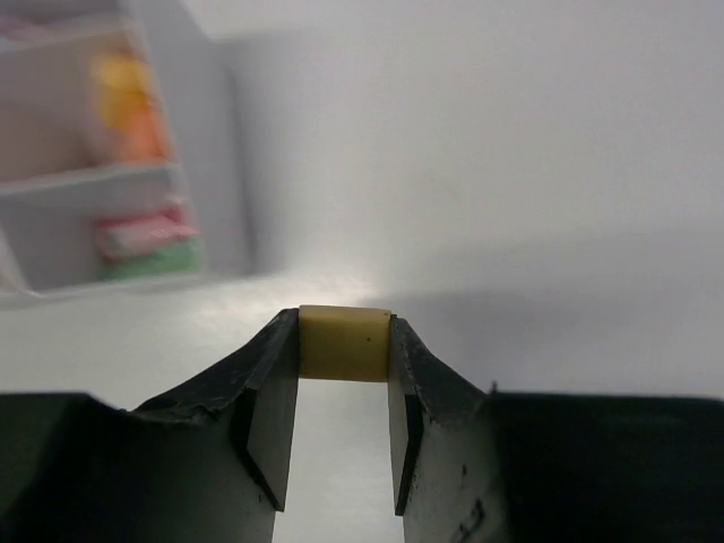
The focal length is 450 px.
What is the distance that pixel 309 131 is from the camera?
274 millimetres

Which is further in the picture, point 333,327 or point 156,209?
point 156,209

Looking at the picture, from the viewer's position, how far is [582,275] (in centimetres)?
25.7

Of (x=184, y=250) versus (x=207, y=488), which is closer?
(x=207, y=488)

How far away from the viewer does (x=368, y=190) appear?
0.269m

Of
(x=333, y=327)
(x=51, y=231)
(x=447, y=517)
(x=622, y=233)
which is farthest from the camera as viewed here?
(x=622, y=233)

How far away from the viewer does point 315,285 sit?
0.270 meters

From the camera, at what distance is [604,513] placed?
29 mm

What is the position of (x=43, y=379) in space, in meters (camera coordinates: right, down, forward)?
(-0.205, 0.067, 0.283)

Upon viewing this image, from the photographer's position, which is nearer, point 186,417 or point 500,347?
point 186,417

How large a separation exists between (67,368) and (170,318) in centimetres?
7.6

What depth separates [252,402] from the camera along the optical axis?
8.7 cm

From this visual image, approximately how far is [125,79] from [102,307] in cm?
15.8

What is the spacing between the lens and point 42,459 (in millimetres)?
36

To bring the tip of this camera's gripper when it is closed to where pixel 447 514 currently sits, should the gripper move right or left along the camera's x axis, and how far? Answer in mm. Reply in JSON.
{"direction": "right", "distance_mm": 18}

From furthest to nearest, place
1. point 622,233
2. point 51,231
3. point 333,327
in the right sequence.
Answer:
point 622,233
point 51,231
point 333,327

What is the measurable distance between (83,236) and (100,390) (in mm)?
98

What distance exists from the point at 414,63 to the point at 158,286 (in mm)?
210

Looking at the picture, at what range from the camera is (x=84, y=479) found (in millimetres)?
41

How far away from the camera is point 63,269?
0.238m

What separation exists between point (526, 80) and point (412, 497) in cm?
25.5

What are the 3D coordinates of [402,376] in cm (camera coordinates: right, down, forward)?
(0.9, 2.3, 10.2)

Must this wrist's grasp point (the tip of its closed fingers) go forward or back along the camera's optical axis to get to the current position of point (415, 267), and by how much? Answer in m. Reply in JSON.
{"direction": "forward", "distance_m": 0.116}

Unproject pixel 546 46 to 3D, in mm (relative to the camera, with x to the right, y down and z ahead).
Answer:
(111, -137, 264)

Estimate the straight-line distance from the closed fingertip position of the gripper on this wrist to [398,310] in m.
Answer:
0.119

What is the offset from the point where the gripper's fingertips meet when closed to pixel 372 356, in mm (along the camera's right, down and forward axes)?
(10, 10, -5)

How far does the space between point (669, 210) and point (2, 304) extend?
41.2cm
